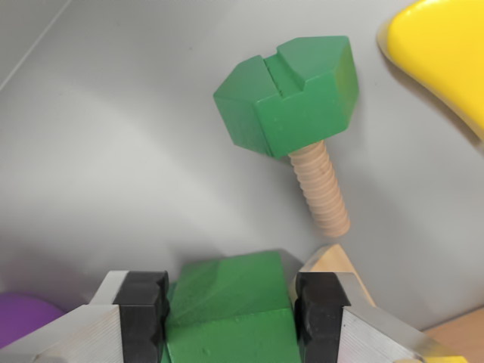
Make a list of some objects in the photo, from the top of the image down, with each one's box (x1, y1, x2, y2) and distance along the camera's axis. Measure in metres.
- yellow toy piece: [378, 0, 484, 140]; 0.093 m
- natural wooden block: [300, 244, 376, 306]; 0.127 m
- purple round object: [0, 293, 64, 349]; 0.119 m

